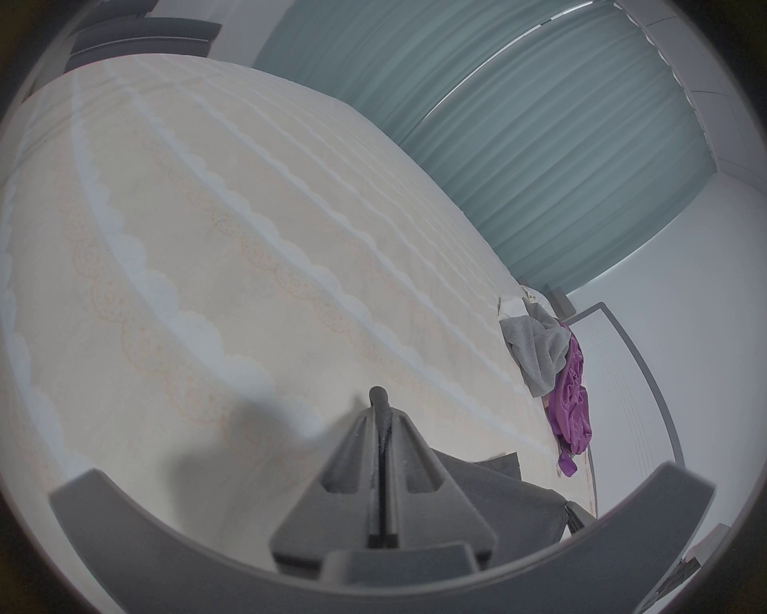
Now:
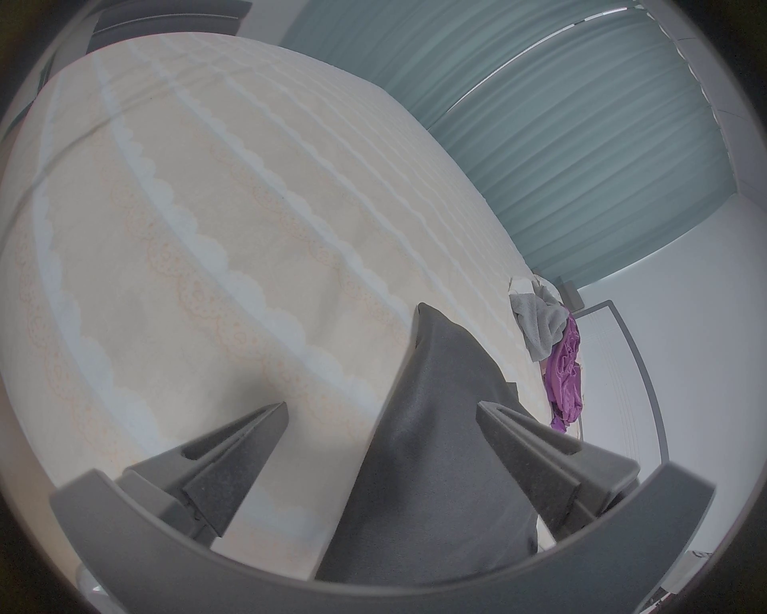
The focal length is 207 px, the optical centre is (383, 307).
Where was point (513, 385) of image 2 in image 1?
[514, 458]
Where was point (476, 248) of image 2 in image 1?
[455, 268]
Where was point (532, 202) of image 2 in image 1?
[513, 210]
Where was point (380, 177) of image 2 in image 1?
[308, 187]
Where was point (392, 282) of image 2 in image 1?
[287, 366]
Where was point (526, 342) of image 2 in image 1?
[525, 377]
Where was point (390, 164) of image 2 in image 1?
[331, 172]
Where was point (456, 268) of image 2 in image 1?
[424, 305]
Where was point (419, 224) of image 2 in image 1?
[364, 248]
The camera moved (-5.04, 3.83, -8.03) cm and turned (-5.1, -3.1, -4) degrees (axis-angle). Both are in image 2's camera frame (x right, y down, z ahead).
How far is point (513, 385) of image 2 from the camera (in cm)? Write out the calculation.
In image 1: (514, 458)
Lens distortion: too large to triangulate
Depth by eye ≈ 24.6 cm
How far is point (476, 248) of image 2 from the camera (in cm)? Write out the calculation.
In image 1: (455, 268)
Lens distortion: too large to triangulate
Depth by eye ≈ 40.7 cm
